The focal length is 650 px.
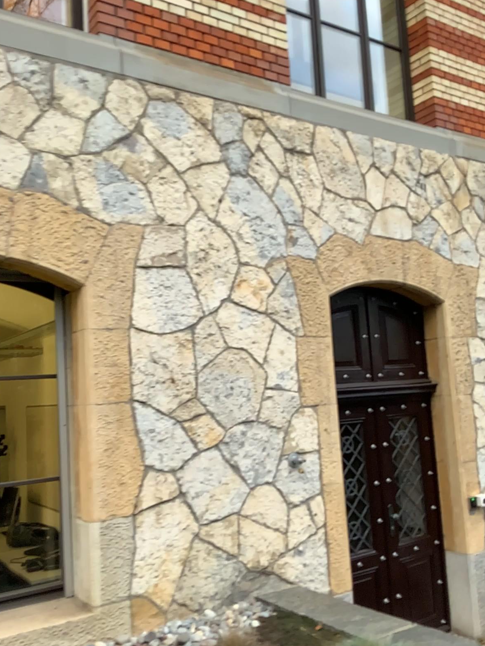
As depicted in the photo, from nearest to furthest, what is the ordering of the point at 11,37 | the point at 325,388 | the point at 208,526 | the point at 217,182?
the point at 11,37 < the point at 208,526 < the point at 217,182 < the point at 325,388

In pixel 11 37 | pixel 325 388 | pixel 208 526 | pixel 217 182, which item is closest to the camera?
pixel 11 37

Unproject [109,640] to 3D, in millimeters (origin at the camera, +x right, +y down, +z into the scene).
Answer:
(-717, 1720, 3531)

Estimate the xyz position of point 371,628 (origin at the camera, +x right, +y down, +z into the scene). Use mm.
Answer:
(669, 1583, 3352)

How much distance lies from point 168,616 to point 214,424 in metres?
1.15

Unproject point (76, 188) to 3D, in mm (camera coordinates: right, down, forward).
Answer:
(-983, -797, 3852)

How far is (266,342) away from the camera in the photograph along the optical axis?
4506 millimetres

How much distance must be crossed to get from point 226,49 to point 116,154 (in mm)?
1383

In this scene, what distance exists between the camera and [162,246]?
4.14 m

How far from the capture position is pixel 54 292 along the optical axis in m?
3.90

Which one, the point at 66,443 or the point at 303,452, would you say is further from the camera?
the point at 303,452

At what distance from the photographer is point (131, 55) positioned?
419cm

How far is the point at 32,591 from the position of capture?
3.76 m

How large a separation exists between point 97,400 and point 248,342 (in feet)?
3.69

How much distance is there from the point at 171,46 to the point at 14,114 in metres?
1.37

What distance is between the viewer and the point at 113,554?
12.2ft

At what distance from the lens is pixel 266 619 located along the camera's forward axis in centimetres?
375

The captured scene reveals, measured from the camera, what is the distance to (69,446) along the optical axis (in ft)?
12.6

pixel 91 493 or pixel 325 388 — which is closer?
pixel 91 493

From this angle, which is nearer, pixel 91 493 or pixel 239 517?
pixel 91 493

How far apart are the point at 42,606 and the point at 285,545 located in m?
1.60

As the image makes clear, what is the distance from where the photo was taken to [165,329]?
4094mm

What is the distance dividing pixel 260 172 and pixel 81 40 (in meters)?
1.45
